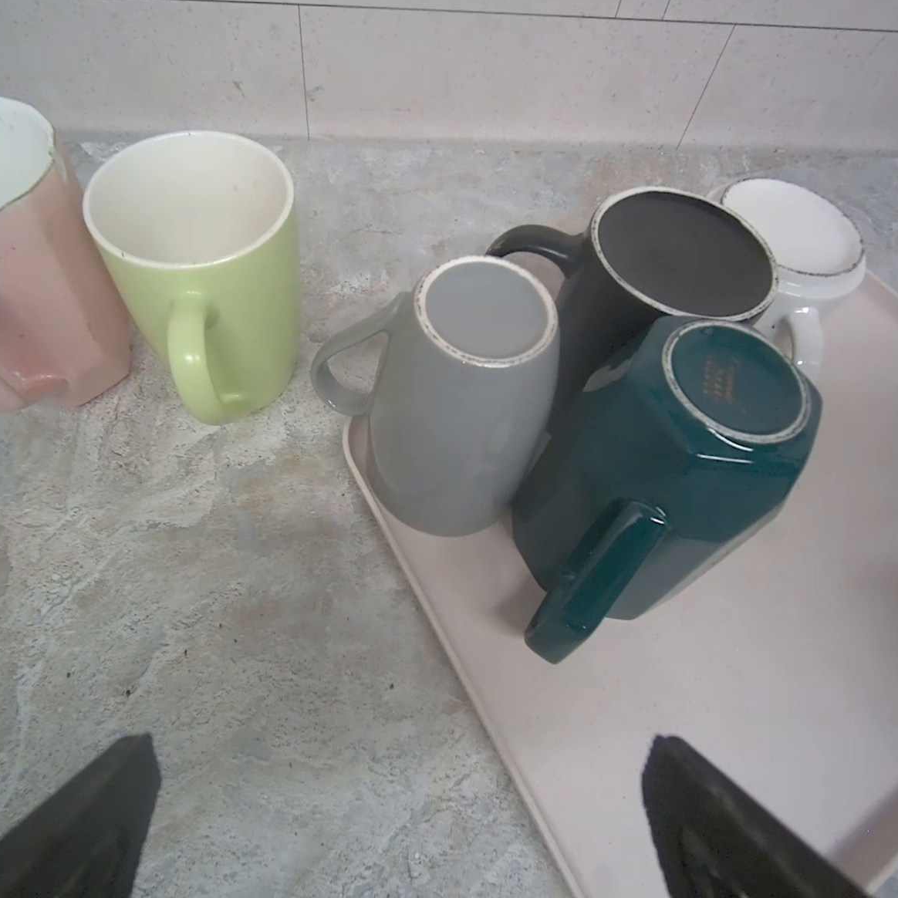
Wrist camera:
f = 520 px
left or right of the jaws: the dark green mug at (667, 468)
Right
left or right of the jaws: the white mug at (811, 237)
Right
Ignoring left-right and up-down, how far ahead of the fingers along the tool axis is the dark green mug at (667, 468)?
3.3 inches
